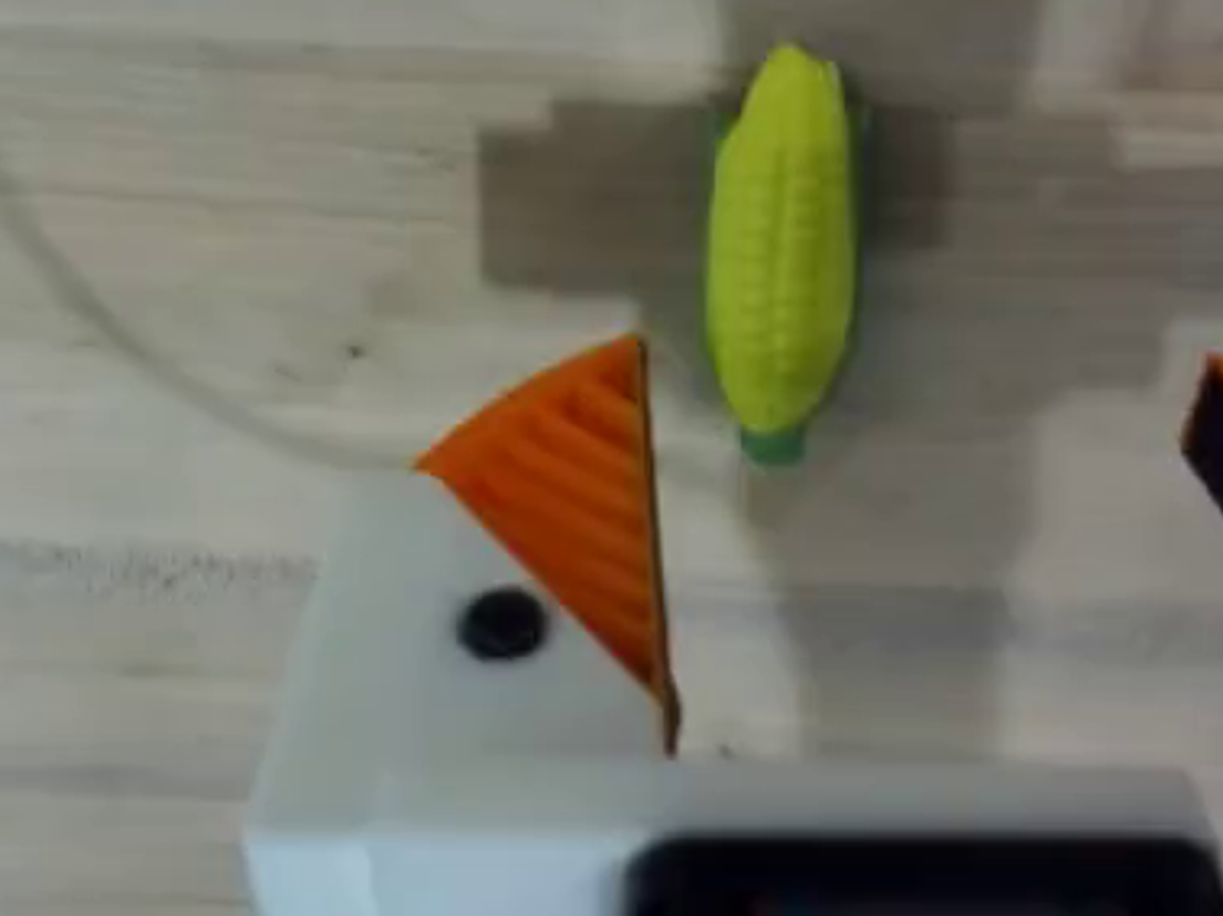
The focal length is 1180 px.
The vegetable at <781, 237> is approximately 33 millimeters in width.
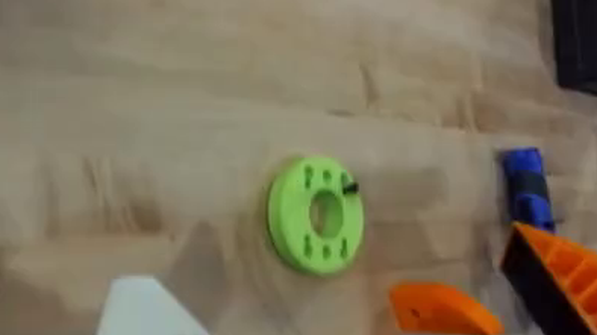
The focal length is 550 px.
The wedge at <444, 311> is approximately 41 millimeters in width.
